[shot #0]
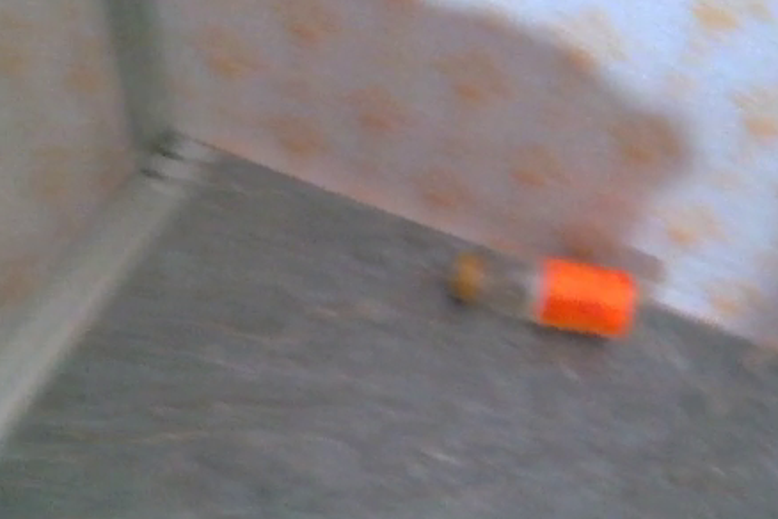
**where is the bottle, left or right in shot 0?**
Right.

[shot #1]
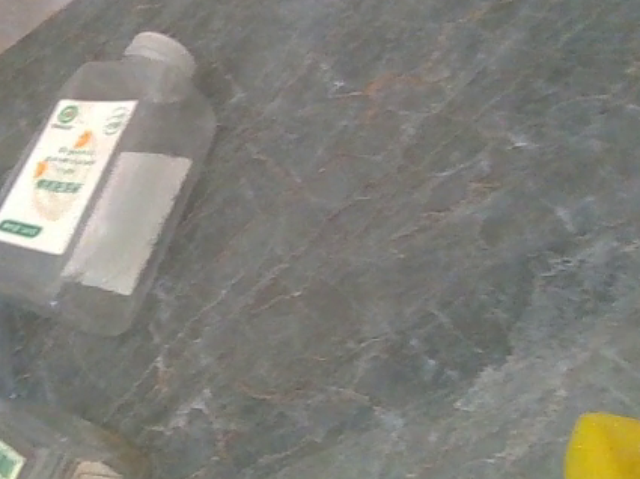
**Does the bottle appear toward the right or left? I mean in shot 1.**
Left.

